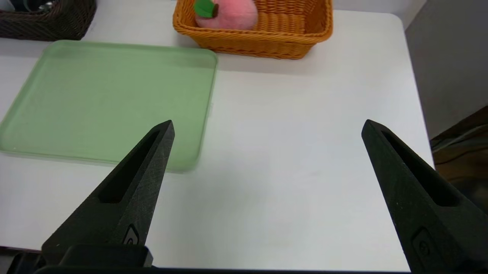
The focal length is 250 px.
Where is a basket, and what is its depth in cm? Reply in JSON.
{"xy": [289, 37], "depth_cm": 42.6}
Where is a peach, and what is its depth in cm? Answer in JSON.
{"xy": [229, 13], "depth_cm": 42.5}
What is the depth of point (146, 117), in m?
0.462
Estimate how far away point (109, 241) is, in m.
0.061
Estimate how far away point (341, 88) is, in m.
0.485
